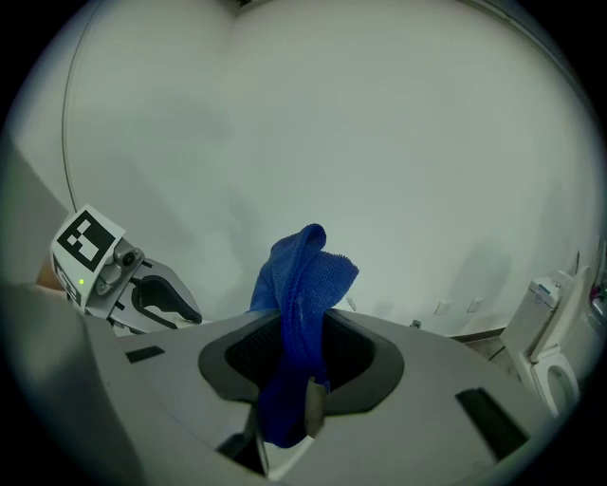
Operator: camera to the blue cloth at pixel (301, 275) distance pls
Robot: 0.104 m
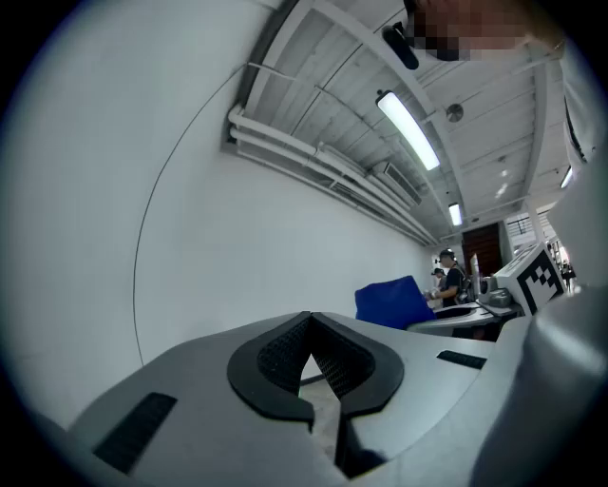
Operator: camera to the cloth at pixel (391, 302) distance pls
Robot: 0.150 m
